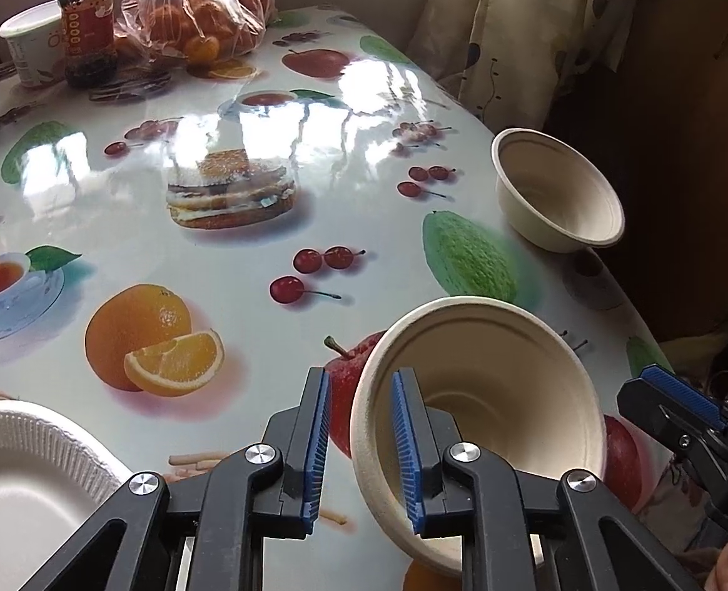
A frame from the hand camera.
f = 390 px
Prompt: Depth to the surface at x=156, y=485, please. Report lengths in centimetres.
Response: 6.5 centimetres from the camera.

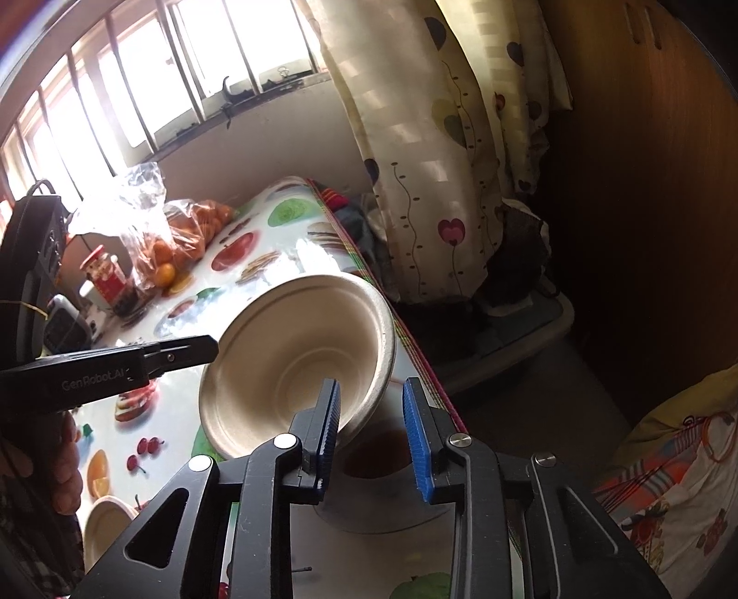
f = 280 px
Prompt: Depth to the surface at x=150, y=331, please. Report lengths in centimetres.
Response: 32.2 centimetres from the camera.

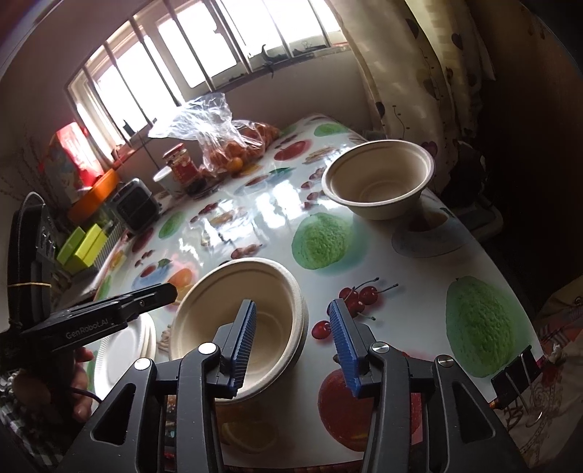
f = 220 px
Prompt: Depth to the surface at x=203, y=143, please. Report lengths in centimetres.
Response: 50.5 centimetres from the camera.

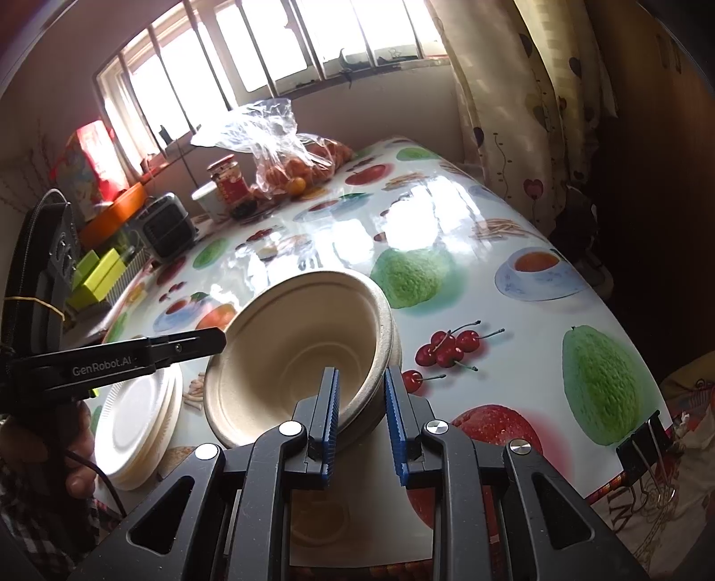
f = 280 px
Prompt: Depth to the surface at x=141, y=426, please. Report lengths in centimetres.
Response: 21.2 centimetres from the camera.

